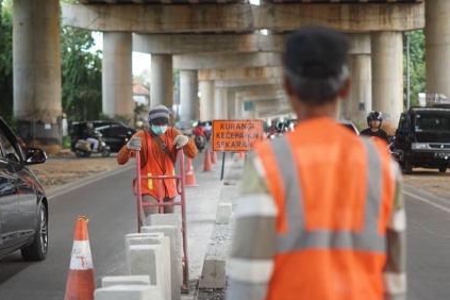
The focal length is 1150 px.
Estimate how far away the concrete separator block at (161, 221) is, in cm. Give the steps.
Endpoints: (145, 218), (181, 222)
True size ≈ 31.6 cm
Size in pixels = √((181 - 145)² + (222 - 218)²) = 36 px
Distance from the camera = focal length × true size / size in pixels = 1150 × 31.6 / 36 = 1009.4 cm
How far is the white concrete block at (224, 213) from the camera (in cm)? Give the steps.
Endpoints: (224, 202), (224, 223)
True size ≈ 30.0 cm
Size in pixels = 223 - 202 = 21 px
Distance from the camera = focal length × true size / size in pixels = 1150 × 30.0 / 21 = 1642.9 cm
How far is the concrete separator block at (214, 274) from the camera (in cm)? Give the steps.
Endpoints: (212, 256), (212, 288)
True size ≈ 28.7 cm
Size in pixels = 288 - 256 = 32 px
Distance from the camera = focal length × true size / size in pixels = 1150 × 28.7 / 32 = 1031.4 cm
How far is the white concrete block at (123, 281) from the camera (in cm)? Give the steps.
Endpoints: (101, 282), (150, 279)
True size ≈ 30.1 cm
Size in pixels = √((150 - 101)² + (282 - 279)²) = 49 px
Distance from the camera = focal length × true size / size in pixels = 1150 × 30.1 / 49 = 706.4 cm
